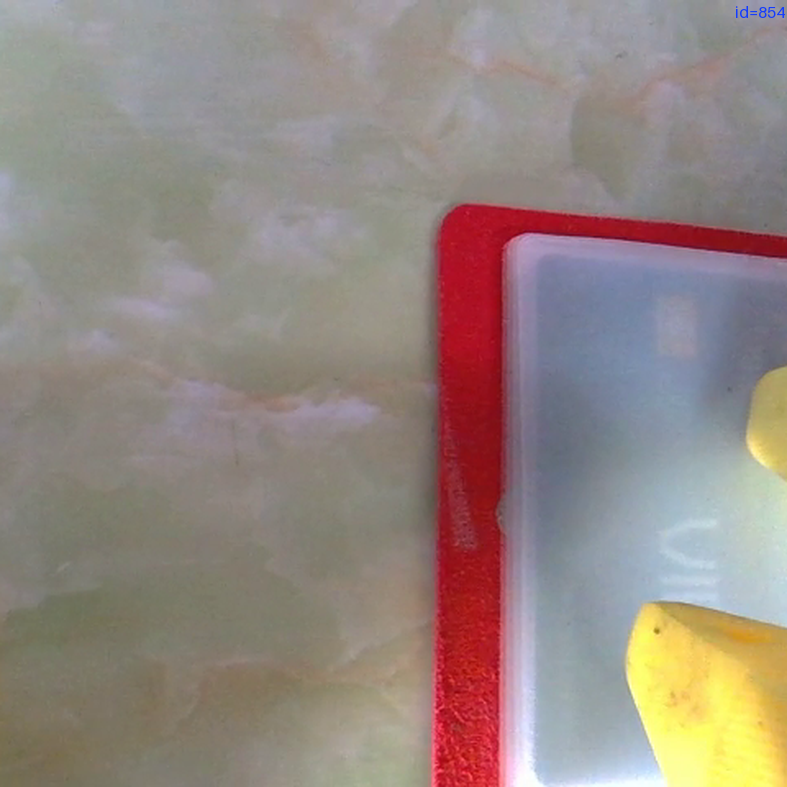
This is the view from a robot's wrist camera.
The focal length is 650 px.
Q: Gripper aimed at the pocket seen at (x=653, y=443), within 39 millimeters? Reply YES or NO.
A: NO
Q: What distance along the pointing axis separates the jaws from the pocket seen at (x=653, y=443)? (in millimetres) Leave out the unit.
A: 27
